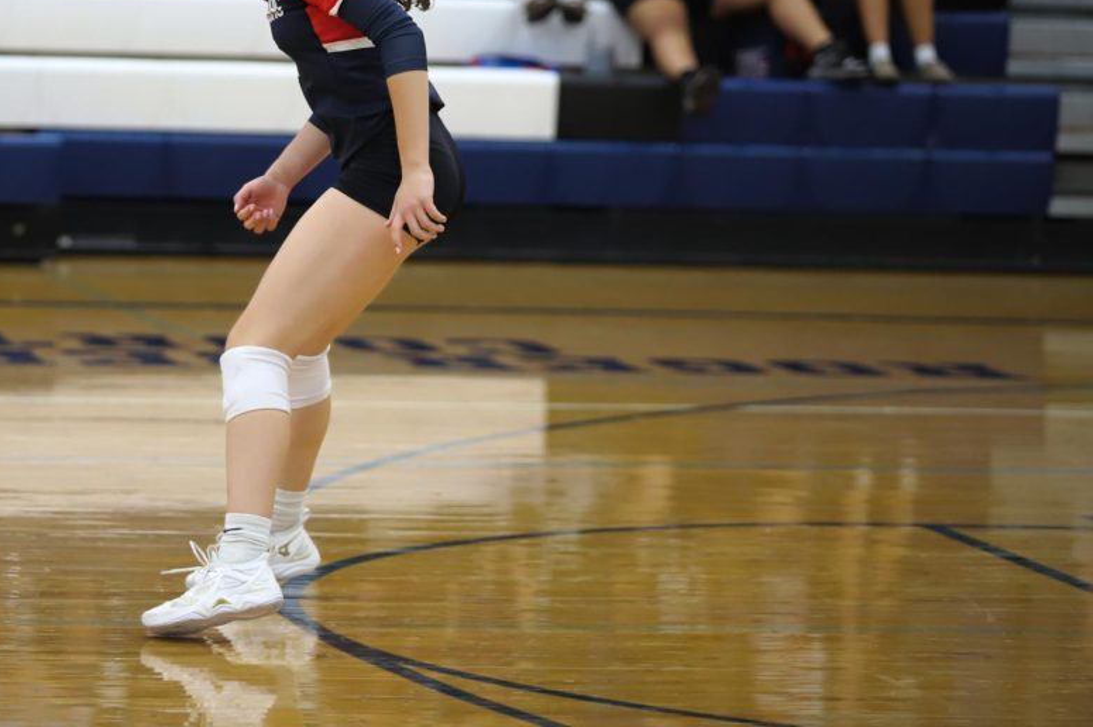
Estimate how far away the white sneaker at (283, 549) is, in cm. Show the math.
Edge pixels: (186, 583), (315, 543)
Real span across the view ≈ 24.8 cm
Span in the image = √((315 − 186)² + (583 − 543)²) = 135 px
Focal length ≈ 4320 px
Distance = focal length × real span ÷ span in the image = 4320 × 24.8 ÷ 135 = 793.6 cm
